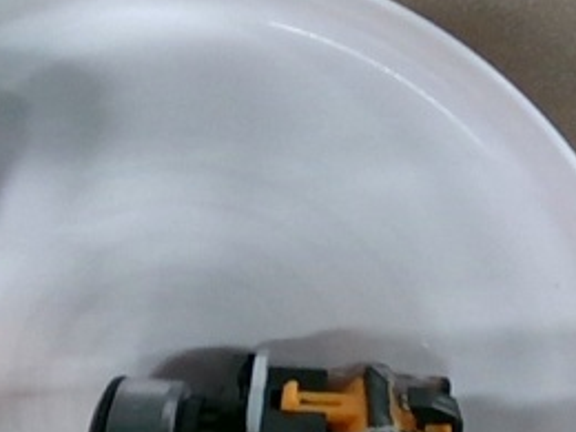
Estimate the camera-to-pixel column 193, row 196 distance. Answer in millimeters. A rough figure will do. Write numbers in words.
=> one hundred sixty-eight millimetres
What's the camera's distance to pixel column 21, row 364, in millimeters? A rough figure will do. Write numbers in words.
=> one hundred eighty-two millimetres
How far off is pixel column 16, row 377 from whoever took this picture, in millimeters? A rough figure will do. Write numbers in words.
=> one hundred eighty-three millimetres
